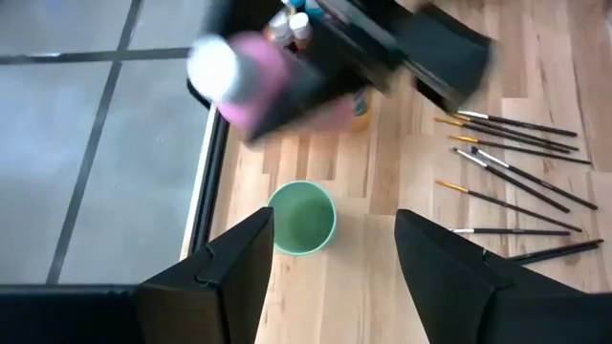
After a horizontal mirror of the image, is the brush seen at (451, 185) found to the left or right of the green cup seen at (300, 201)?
left

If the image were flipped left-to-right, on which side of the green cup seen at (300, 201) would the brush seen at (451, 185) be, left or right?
left

